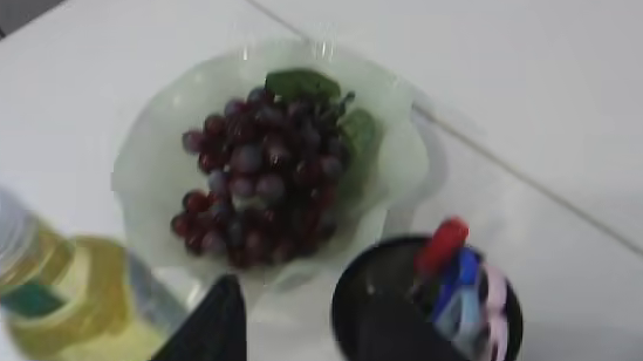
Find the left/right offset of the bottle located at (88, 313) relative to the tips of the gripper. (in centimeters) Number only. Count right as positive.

-9.1

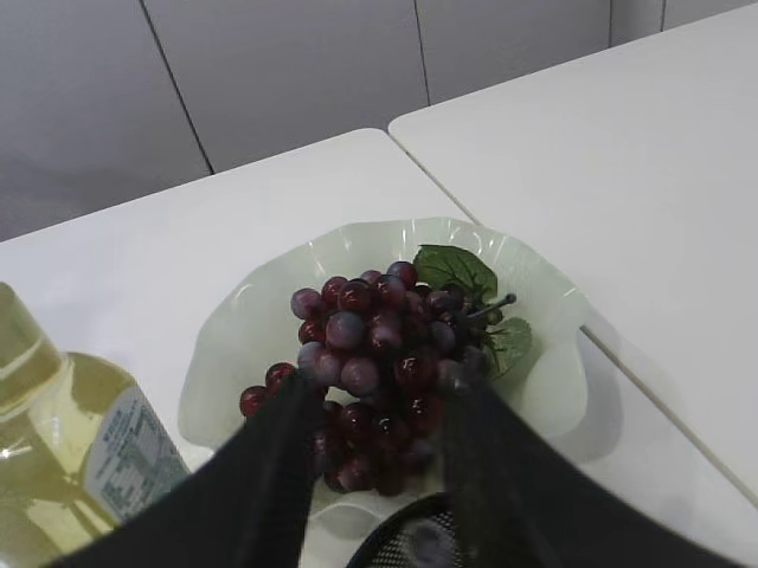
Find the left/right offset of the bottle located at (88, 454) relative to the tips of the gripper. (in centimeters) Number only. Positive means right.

-9.5

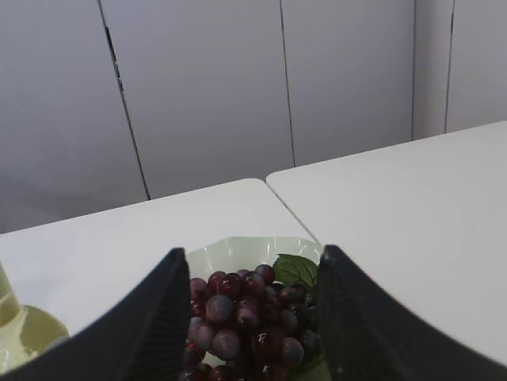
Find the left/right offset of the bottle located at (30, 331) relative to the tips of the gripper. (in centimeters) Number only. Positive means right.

-11.0

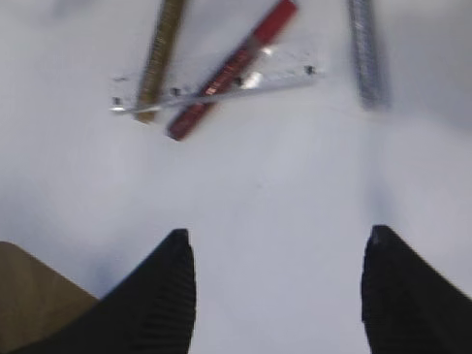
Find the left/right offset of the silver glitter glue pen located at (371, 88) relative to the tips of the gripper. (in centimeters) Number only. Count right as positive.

6.3

